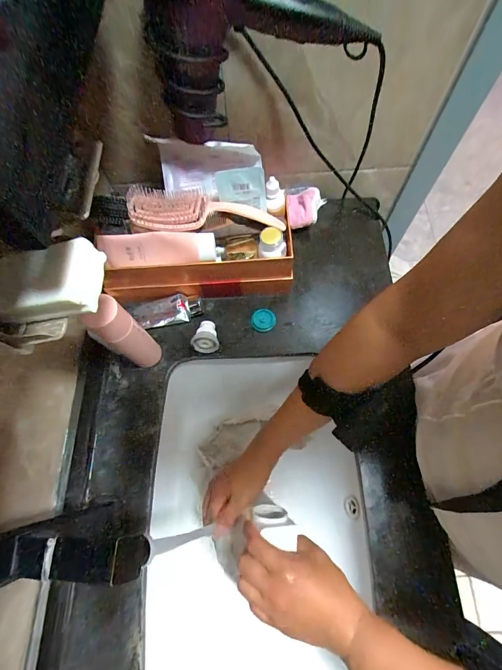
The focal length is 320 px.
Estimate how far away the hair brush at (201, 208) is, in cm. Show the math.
Opposite edges: (127, 208), (285, 224)
Real size across the line of sight ≈ 23.5 cm
Size in pixels = √((285 - 127)² + (224 - 208)²) = 159 px
Distance from the camera = focal length · real size / size in pixels = 320 · 23.5 / 159 = 47.3 cm
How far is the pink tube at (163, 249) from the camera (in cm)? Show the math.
Opposite edges: (97, 249), (215, 243)
Real size across the line of sight ≈ 18.0 cm
Size in pixels = √((215 - 97)² + (249 - 243)²) = 118 px
Distance from the camera = focal length · real size / size in pixels = 320 · 18.0 / 118 = 48.8 cm
